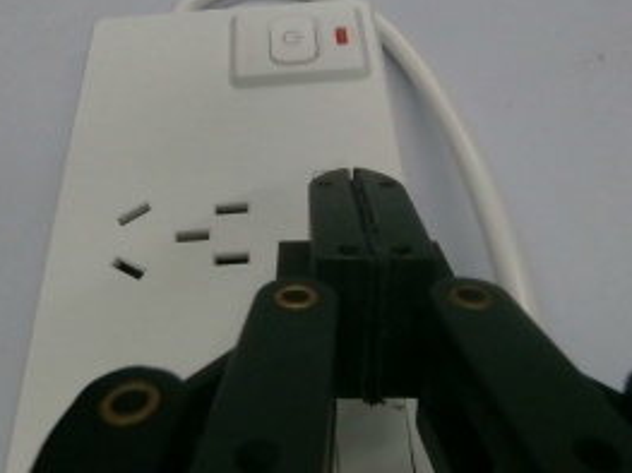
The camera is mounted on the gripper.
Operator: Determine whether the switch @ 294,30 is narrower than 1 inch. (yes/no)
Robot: Yes
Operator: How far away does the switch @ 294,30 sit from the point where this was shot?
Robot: Approximately 5.9 inches.
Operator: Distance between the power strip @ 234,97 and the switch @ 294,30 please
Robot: roughly 1.1 inches
